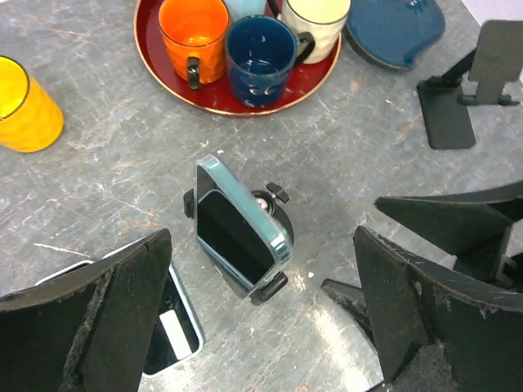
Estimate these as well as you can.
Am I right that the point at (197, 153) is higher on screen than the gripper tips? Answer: Yes.
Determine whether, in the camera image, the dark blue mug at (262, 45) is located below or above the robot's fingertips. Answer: In the camera image, the dark blue mug at (262, 45) is above the robot's fingertips.
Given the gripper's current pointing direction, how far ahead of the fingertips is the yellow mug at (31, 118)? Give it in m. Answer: I'd say 0.220 m.
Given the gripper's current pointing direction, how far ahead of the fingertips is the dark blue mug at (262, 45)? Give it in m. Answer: I'd say 0.353 m.
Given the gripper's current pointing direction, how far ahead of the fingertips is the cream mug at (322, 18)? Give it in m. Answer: I'd say 0.351 m.
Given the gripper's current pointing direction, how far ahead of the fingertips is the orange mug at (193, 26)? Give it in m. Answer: I'd say 0.379 m.
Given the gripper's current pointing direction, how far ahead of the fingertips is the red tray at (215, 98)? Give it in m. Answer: I'd say 0.316 m.
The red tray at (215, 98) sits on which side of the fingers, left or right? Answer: Hmm, left.
